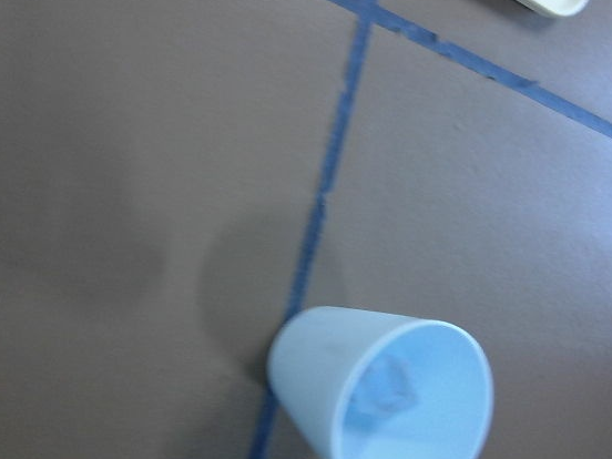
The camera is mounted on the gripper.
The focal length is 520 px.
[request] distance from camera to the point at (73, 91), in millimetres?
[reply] roughly 212 mm
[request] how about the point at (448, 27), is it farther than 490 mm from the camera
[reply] no
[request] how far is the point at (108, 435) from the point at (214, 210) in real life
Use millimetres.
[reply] roughly 111 mm
